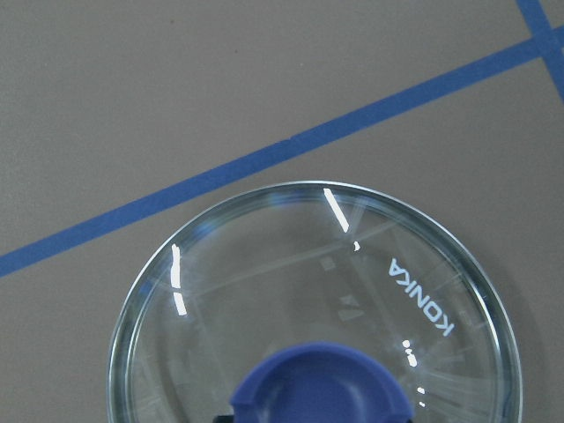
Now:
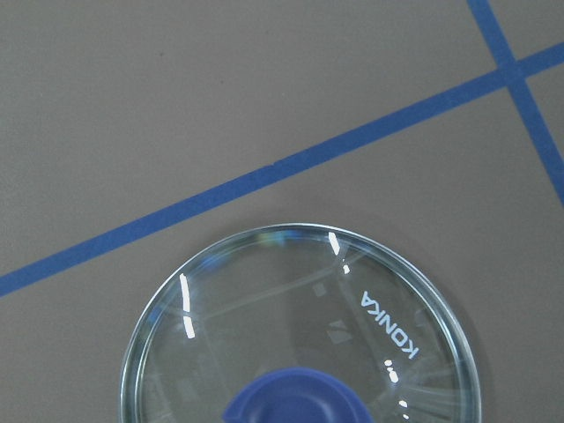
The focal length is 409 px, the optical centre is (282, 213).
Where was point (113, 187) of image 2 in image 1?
[120, 162]
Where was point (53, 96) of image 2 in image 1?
[57, 65]
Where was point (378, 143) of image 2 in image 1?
[403, 116]
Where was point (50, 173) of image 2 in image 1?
[55, 146]
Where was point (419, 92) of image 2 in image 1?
[448, 61]
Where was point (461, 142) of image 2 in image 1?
[492, 115]
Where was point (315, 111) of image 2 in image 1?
[335, 82]
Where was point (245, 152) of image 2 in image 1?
[260, 125]
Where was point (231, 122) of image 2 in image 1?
[246, 94]
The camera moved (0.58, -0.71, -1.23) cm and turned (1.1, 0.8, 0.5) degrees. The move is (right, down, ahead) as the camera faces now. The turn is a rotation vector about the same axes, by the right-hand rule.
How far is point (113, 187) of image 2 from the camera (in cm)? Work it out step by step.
Match in image 1: (120, 162)
Lens distortion: small
Corrected for the turn = (120, 162) rotated by (-1.1, -0.8, -0.5) degrees = (113, 171)
Parallax in y = 171 - 187 = -16 px
Pixels from centre = 171 - 213 = -42 px
Depth = (focal length * move down - pixels from centre * move ahead) / parallax = (409 * (-0.71) - (-42) * (-1.23)) / (-16) = (-290.39 - 51.66) / (-16) = -342.05 / (-16) = 21.4 cm
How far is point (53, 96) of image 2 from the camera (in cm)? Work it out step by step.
Match in image 1: (57, 65)
Lens distortion: small
Corrected for the turn = (57, 65) rotated by (-1.1, -0.8, -0.5) degrees = (50, 75)
Parallax in y = 75 - 96 = -21 px
Pixels from centre = 75 - 213 = -138 px
Depth = (focal length * move down - pixels from centre * move ahead) / parallax = (409 * (-0.71) - (-138) * (-1.23)) / (-21) = (-290.39 - 169.74) / (-21) = -460.13 / (-21) = 21.9 cm
